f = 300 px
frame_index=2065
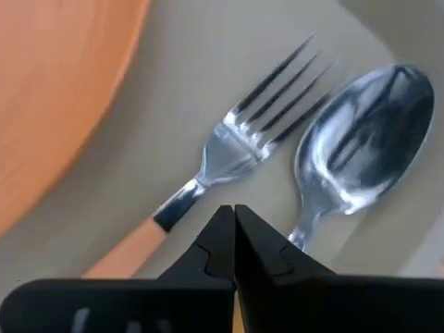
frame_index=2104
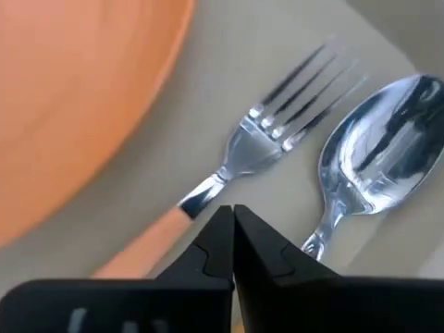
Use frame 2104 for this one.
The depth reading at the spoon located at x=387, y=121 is 13.2 cm.
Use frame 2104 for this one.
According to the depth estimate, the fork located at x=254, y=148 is 13.1 cm from the camera.
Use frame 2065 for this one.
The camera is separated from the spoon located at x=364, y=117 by 12.3 cm.
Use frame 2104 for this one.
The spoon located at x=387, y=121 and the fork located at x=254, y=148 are 5.8 cm apart.
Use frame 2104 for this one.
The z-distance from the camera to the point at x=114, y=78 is 12.7 cm.
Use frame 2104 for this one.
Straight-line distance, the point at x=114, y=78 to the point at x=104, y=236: 6.9 cm.
